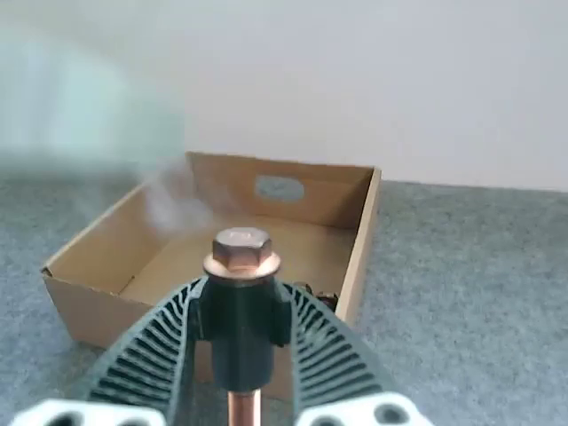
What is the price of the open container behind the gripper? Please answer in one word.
Unknown
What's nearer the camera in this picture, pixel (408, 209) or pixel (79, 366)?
That would be pixel (79, 366).
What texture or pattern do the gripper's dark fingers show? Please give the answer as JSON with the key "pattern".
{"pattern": "ridged"}
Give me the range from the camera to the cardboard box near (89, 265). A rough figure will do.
The depth is 275 millimetres.
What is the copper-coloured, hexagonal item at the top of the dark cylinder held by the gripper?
It is the head of a bolt.
